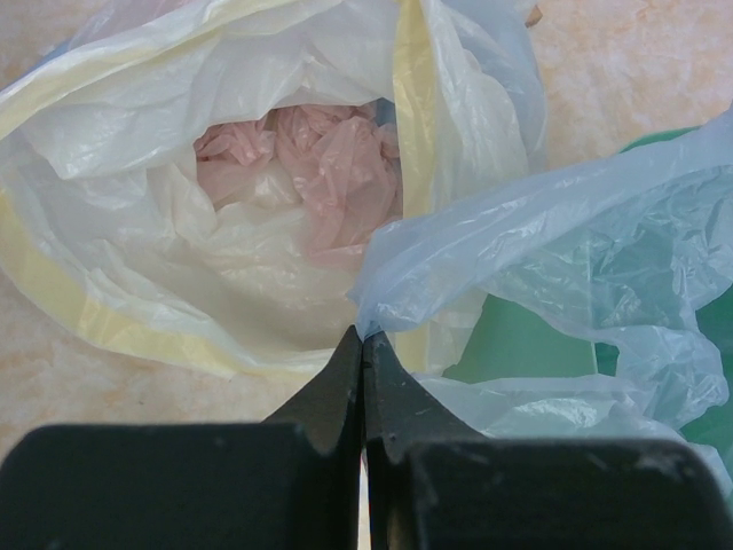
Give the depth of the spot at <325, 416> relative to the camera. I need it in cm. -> 8.2 cm from the camera.
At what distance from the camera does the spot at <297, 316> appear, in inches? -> Maybe 17.3 in.
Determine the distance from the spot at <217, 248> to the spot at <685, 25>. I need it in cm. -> ~57.0 cm
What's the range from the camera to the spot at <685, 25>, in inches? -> Estimated at 21.9 in.
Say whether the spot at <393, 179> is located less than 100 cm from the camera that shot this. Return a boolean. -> true
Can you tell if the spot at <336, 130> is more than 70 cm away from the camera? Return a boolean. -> false
